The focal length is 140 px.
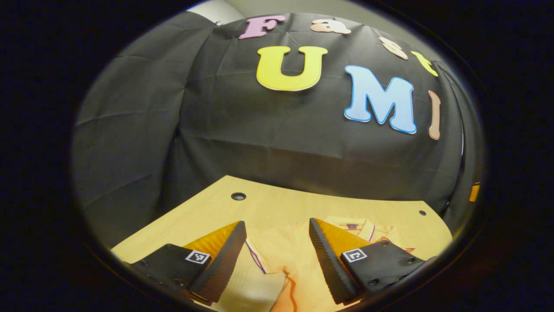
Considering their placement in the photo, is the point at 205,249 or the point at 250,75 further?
the point at 250,75

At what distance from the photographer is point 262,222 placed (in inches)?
13.86

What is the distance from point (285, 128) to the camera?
0.585m

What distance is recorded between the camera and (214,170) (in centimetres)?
70.0

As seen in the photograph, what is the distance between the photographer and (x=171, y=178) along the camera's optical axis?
0.732 metres

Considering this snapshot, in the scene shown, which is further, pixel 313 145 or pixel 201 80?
pixel 201 80

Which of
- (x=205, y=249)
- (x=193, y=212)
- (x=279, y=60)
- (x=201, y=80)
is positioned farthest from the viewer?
(x=201, y=80)

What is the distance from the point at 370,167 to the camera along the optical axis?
0.512 m

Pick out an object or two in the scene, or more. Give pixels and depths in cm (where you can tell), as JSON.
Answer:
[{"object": "table", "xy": [207, 216], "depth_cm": 33.2}, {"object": "shirt", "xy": [298, 264]}, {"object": "collar", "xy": [361, 227], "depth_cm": 32.7}]

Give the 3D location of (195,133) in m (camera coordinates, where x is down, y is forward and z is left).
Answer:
(-0.167, 0.697, 0.480)

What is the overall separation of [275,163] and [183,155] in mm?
613

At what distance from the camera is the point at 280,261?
220 mm

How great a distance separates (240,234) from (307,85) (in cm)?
65.9

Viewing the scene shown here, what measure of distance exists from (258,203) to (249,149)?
296mm

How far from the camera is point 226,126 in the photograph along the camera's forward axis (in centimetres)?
64.5

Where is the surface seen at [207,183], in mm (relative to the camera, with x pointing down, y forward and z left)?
(161, 729, 410)

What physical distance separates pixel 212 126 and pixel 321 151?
1.859 feet

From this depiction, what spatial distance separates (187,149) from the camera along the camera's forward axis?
72.8 centimetres
